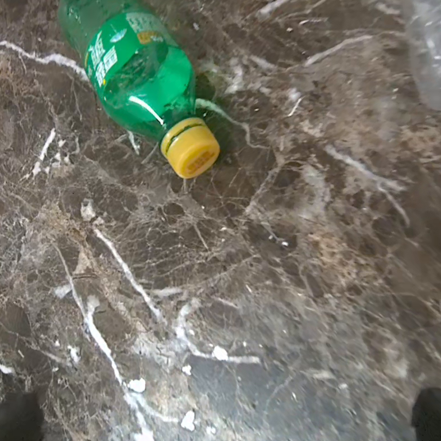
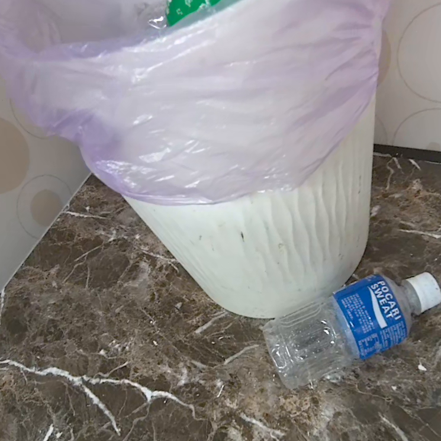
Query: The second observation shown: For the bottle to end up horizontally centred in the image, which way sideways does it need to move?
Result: left
